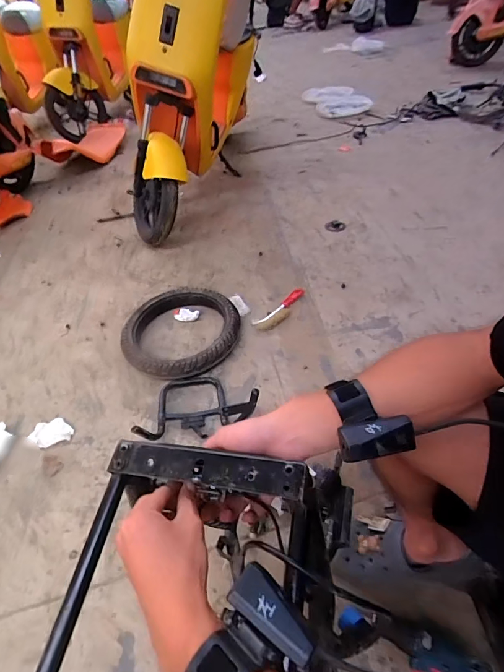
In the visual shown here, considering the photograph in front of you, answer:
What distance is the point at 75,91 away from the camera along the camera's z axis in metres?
2.295

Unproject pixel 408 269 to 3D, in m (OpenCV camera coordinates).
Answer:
(0.558, -0.238, 1.322)

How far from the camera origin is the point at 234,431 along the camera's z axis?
39.5 cm

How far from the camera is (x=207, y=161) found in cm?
155.6

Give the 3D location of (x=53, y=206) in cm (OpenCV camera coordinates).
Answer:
(-98.4, -64.0, 183.7)

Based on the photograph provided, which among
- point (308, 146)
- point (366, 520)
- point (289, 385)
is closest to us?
point (366, 520)

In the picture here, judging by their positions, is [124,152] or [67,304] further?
[124,152]

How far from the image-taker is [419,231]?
150.4cm

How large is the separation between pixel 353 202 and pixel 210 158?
66.7 cm

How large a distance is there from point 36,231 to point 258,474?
178.7 cm

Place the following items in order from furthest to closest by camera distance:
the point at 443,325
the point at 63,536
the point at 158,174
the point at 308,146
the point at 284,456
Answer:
1. the point at 308,146
2. the point at 158,174
3. the point at 443,325
4. the point at 63,536
5. the point at 284,456

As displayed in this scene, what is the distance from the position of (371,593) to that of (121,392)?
29.98 inches

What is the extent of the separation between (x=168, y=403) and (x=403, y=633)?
0.682m

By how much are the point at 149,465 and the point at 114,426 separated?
65.3 cm

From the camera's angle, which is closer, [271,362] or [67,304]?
[271,362]

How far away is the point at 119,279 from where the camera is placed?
4.546 feet

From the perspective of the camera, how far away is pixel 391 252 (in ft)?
4.583

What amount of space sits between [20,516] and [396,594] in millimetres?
800

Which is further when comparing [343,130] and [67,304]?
[343,130]

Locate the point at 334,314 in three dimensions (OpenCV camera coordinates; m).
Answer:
(0.263, -0.070, 1.187)

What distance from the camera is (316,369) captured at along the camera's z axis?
3.414ft

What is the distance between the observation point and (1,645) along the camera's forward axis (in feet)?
2.216

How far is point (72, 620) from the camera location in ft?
1.131
